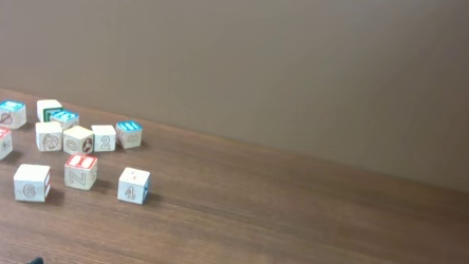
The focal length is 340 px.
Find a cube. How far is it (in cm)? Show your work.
Location: (31, 176)
Edges: (32, 165), (32, 201)
Apparent size = 201 - 165 = 36 px
Actual size: about 3.9 cm
Depth = focal length * actual size / apparent size = 340 * 3.9 / 36 = 36.8 cm
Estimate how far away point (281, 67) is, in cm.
57.2
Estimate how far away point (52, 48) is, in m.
0.594
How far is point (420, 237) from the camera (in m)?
0.467
